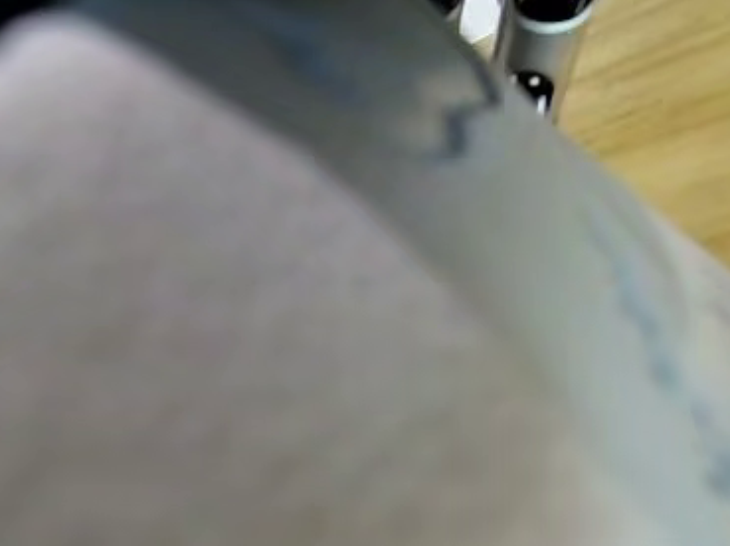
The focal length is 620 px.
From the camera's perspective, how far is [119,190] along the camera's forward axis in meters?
0.053

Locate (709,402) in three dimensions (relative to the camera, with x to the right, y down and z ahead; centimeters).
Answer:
(3.3, 1.3, 6.5)

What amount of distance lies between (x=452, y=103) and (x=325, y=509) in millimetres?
41

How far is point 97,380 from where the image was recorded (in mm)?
46

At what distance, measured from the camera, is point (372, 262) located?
0.057 metres

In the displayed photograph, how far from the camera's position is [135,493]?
0.043m

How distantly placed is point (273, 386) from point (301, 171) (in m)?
0.021

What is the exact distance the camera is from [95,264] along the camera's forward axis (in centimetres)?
5.0

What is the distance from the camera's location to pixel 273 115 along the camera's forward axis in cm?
5.9

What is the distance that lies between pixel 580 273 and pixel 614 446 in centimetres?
1.8

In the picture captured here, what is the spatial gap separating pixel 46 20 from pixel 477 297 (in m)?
0.044

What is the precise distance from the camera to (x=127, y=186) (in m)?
0.053

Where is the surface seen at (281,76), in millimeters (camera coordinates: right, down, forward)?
(-8, -19, 59)

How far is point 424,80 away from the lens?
0.206ft

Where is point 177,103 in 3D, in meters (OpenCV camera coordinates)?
(-0.018, -0.016, 0.057)

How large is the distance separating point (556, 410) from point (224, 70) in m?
0.041

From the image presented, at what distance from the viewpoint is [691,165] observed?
16.1 centimetres

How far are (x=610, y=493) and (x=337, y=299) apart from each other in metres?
0.026
